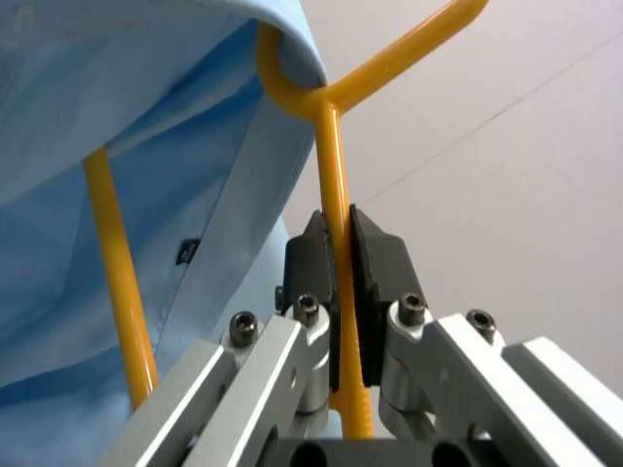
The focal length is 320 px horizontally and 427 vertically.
Subtracting the depth of the yellow rod at (337,224) from that of pixel (514,313) gives 0.46 meters.
From the lens, pixel (529,192) is about 0.63 meters away.
Along the camera's viewing axis, pixel (357,170) is 0.68 meters out.
Seen from the camera, pixel (583,214) lies at a depth of 0.61 meters.
From the lens, pixel (486,171) is about 0.65 meters away.
The depth at pixel (540,62) is 0.69 meters.
